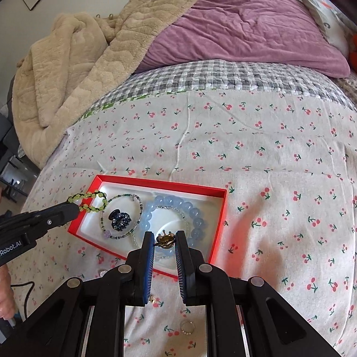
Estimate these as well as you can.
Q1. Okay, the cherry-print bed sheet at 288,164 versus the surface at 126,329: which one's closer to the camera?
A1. the surface at 126,329

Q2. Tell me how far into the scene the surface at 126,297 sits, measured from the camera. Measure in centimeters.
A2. 5.9 centimeters

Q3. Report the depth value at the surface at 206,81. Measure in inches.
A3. 12.6 inches

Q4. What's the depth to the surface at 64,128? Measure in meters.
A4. 0.450 meters

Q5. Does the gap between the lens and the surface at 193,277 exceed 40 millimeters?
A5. yes

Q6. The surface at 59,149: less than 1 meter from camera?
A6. yes

